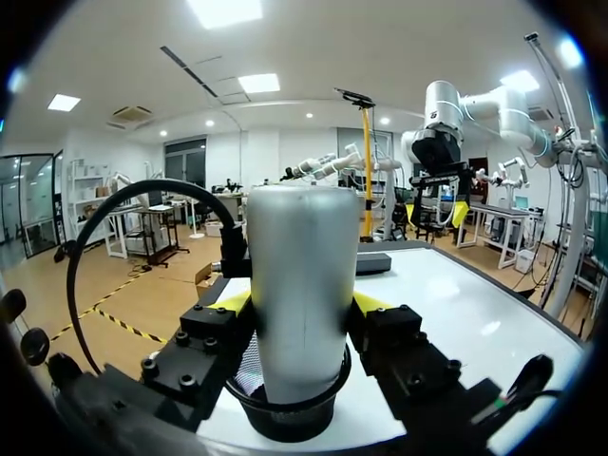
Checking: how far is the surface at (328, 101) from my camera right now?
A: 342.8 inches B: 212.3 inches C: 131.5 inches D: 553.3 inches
C
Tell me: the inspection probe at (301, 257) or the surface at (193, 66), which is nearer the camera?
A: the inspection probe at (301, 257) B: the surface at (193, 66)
A
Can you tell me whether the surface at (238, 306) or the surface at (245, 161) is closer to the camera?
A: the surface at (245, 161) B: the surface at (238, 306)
B
